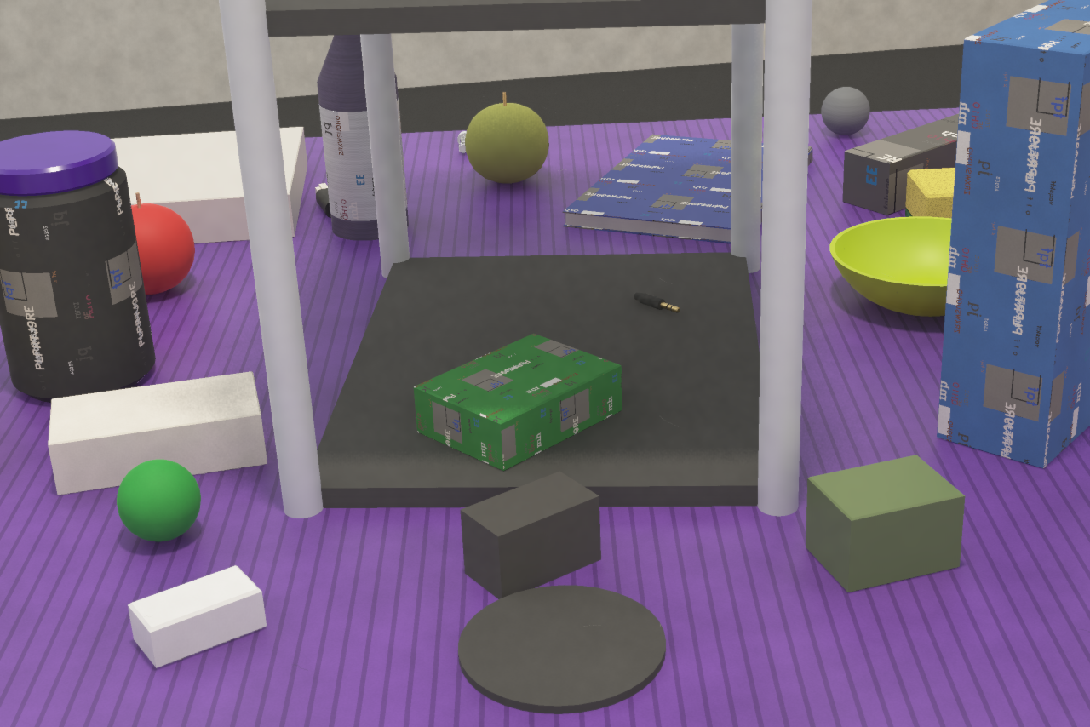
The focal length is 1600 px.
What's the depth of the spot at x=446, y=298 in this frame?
Around 101.6 cm.
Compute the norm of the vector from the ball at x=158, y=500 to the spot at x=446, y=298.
Roughly 30.5 cm.
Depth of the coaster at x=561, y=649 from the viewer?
The coaster at x=561, y=649 sits about 67.6 cm away.
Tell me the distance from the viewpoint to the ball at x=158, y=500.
Depth: 75.6 cm.
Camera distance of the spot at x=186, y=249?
The depth is 105.7 cm.
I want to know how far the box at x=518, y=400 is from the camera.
Around 81.4 cm.
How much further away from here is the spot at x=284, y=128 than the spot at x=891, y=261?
The spot at x=284, y=128 is farther by 25.8 cm.
